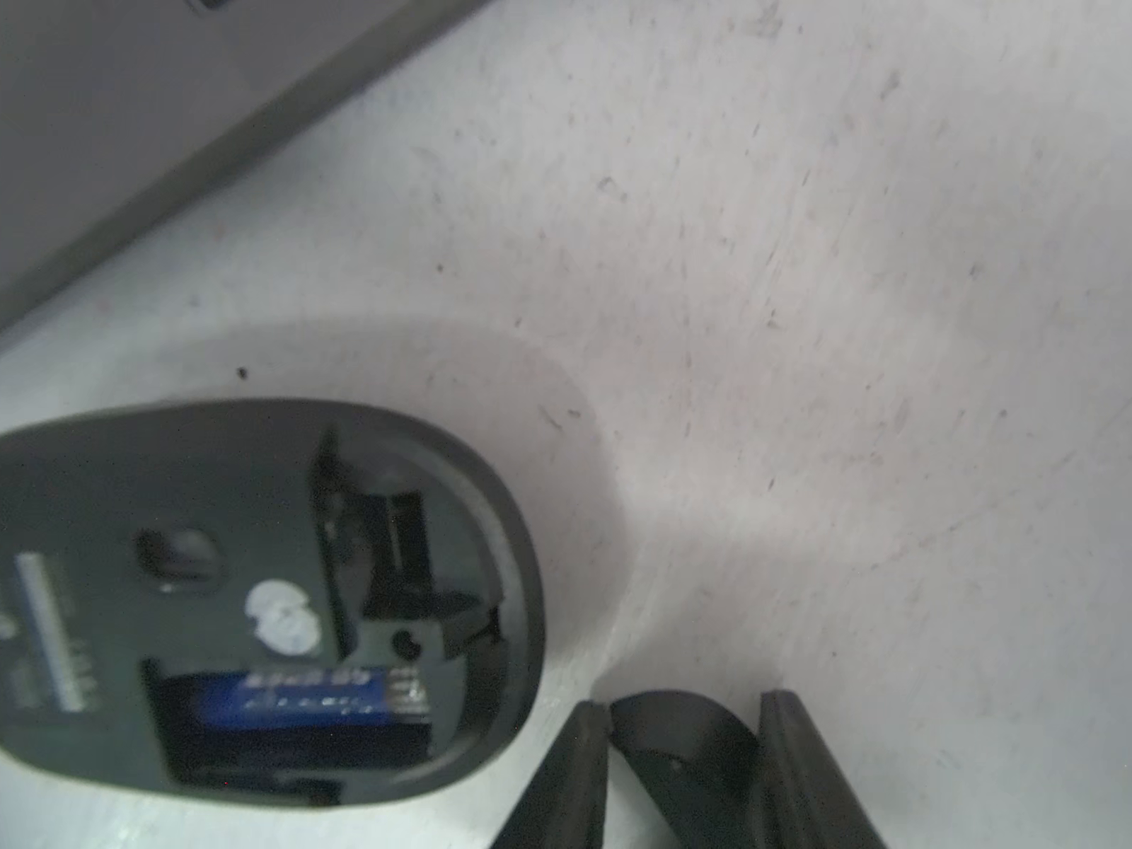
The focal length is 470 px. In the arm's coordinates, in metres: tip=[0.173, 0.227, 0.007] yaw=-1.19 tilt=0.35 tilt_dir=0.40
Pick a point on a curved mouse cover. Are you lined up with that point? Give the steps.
Curved mouse cover: pixel (675, 751)
Going straight down, the gripper lands at: (633, 708)
Offset right in the picture: about 0.008 m
Offset up in the picture: about -0.002 m
Picture right, in the arm's axes = (cos(yaw), sin(yaw)) = (cos(-1.19), sin(-1.19)) = (0.372, -0.928)
Picture up, in the arm's axes = (-sin(yaw), cos(yaw)) = (0.928, 0.372)
Move = offset right * picture right + offset up * picture up = 0.008 * (0.372, -0.928) + (-0.002) * (0.928, 0.372) = (0.001, -0.008) m
Target = tip + move = (0.173, 0.227) + (0.001, -0.008) = (0.174, 0.219) m
Length of the move = sqrt(0.001^2 + (-0.008)^2) = 0.008 m
Lined up (within 0.02 m)? 0.008 < 0.02, so yes
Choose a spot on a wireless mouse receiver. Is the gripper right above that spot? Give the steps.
Wireless mouse receiver: pixel (405, 533)
Going straight down, the gripper lands at: (633, 708)
Offset right in the picture: about -0.036 m
Offset up in the picture: about 0.038 m
Picture right, in the arm's axes = (cos(yaw), sin(yaw)) = (cos(-1.19), sin(-1.19)) = (0.372, -0.928)
Picture up, in the arm's axes = (-sin(yaw), cos(yaw)) = (0.928, 0.372)
Move = offset right * picture right + offset up * picture up = -0.036 * (0.372, -0.928) + 0.038 * (0.928, 0.372) = (0.022, 0.048) m
Target = tip + move = (0.173, 0.227) + (0.022, 0.048) = (0.195, 0.275) m
Length of the move = sqrt(0.022^2 + 0.048^2) = 0.053 m
Lined up (within 0.02 m)? 0.053 >= 0.02, so no
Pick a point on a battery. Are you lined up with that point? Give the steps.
Battery: pixel (302, 699)
Going straight down, the gripper lands at: (633, 708)
Offset right in the picture: about -0.056 m
Offset up in the picture: about 0.012 m
Picture right, in the arm's axes = (cos(yaw), sin(yaw)) = (cos(-1.19), sin(-1.19)) = (0.372, -0.928)
Picture up, in the arm's axes = (-sin(yaw), cos(yaw)) = (0.928, 0.372)
Move = offset right * picture right + offset up * picture up = -0.056 * (0.372, -0.928) + 0.012 * (0.928, 0.372) = (-0.010, 0.056) m
Target = tip + move = (0.173, 0.227) + (-0.010, 0.056) = (0.163, 0.283) m
Length of the move = sqrt((-0.010)^2 + 0.056^2) = 0.057 m
Lined up (within 0.02 m)? 0.057 >= 0.02, so no
